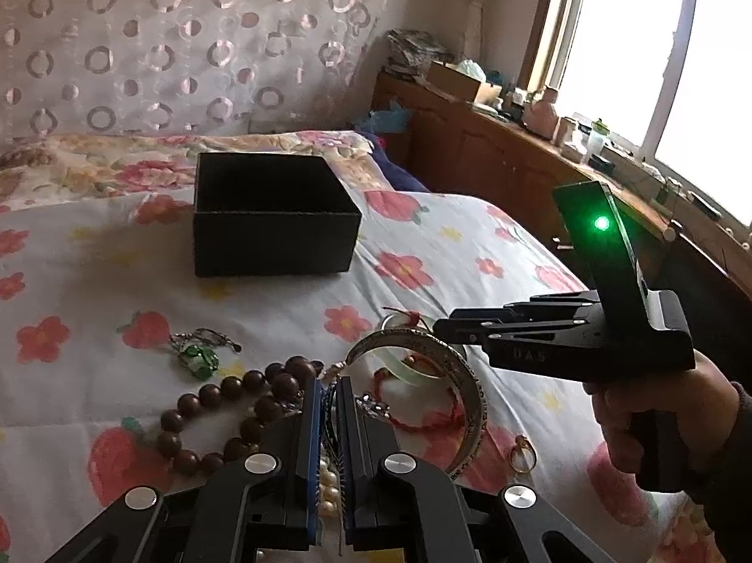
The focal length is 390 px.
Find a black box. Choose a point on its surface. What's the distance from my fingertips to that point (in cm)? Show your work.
Where the fingertips would meet: at (328, 392), depth: about 13.1 cm
Black box: at (268, 215), depth: about 26.8 cm
Ahead = object depth - fingertip depth = 26.8 - 13.1 = 13.7 cm
Right of the fingertips: about -4.3 cm
Down from the fingertips: about -9.0 cm
Straight-line distance = sqrt(ahead^2 + right^2 + down^2) = sqrt(13.7^2 + (-4.3)^2 + (-9.0)^2) = 16.9 cm
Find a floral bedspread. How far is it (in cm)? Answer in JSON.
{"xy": [39, 379], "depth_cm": 18.6}
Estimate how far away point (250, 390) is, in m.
0.215
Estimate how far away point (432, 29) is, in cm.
195.6
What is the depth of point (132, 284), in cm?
26.9
